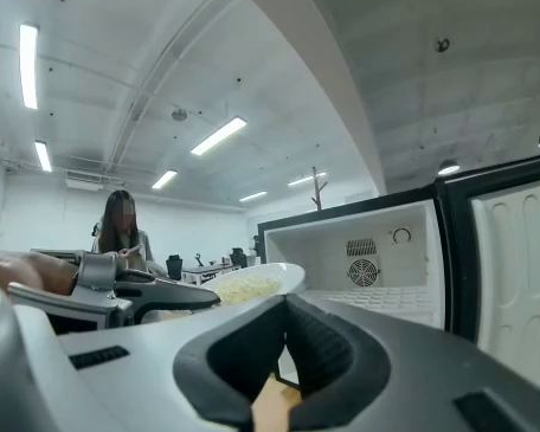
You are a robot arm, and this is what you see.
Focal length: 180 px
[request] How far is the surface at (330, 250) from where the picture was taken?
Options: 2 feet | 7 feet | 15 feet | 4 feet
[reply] 2 feet
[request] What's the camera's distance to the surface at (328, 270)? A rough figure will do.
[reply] 2 feet.
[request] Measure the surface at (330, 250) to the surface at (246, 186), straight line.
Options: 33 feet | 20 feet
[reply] 20 feet
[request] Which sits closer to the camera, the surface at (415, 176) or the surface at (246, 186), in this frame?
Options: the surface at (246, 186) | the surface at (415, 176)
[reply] the surface at (415, 176)
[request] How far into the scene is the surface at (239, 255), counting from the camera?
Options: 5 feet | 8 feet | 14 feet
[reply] 14 feet
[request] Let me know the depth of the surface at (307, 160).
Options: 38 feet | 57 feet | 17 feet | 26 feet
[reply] 17 feet
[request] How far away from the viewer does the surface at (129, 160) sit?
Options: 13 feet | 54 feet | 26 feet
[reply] 13 feet
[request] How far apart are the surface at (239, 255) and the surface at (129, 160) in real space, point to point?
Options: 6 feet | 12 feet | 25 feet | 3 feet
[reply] 12 feet
